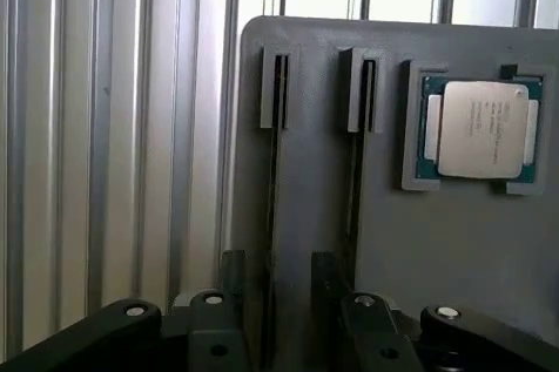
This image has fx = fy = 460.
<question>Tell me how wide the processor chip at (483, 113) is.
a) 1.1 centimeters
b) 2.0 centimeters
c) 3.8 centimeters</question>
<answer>c</answer>
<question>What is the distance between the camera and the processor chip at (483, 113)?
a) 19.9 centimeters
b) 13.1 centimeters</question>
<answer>a</answer>
